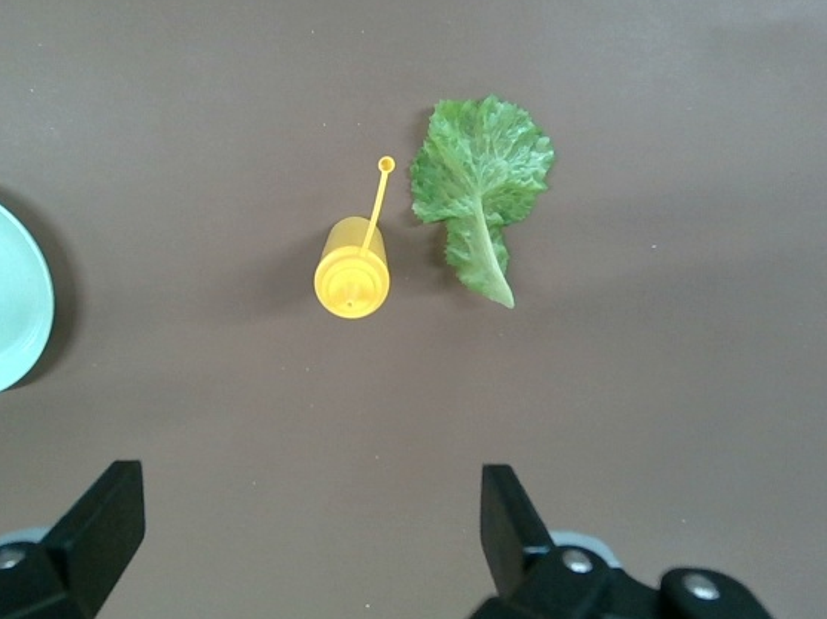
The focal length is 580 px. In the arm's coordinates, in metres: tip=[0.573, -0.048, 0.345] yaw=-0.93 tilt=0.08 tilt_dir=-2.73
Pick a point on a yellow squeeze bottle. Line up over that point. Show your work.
Yellow squeeze bottle: at (354, 281)
Where the gripper would land: (340, 305)
Error right in the image ≈ 0.009 m
Error up in the image ≈ 0.015 m
Image right, in the arm's axes = (cos(yaw), sin(yaw)) = (cos(-0.93), sin(-0.93)) = (0.598, -0.802)
Image up, in the arm's axes = (-sin(yaw), cos(yaw)) = (0.802, 0.598)
Move = error right × image right + error up × image up = 0.009 × (0.598, -0.802) + 0.015 × (0.802, 0.598) = (0.017, 0.002) m
Target = tip + move = (0.573, -0.048) + (0.017, 0.002) = (0.590, -0.046) m
Distance to move = √(0.017² + 0.002²) = 0.017 m
Lined up already (within 0.02 m)? 0.017 < 0.02, so yes
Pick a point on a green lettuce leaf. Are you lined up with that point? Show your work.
Green lettuce leaf: at (481, 165)
Where the gripper would land: (340, 305)
Error right in the image ≈ 0.111 m
Error up in the image ≈ 0.082 m
Image right, in the arm's axes = (cos(yaw), sin(yaw)) = (cos(-0.93), sin(-0.93)) = (0.598, -0.802)
Image up, in the arm's axes = (-sin(yaw), cos(yaw)) = (0.802, 0.598)
Move = error right × image right + error up × image up = 0.111 × (0.598, -0.802) + 0.082 × (0.802, 0.598) = (0.132, -0.040) m
Target = tip + move = (0.573, -0.048) + (0.132, -0.040) = (0.705, -0.088) m
Distance to move = √(0.132² + (-0.040)²) = 0.138 m
Lined up (within 0.02 m)? 0.138 ≥ 0.02, so no
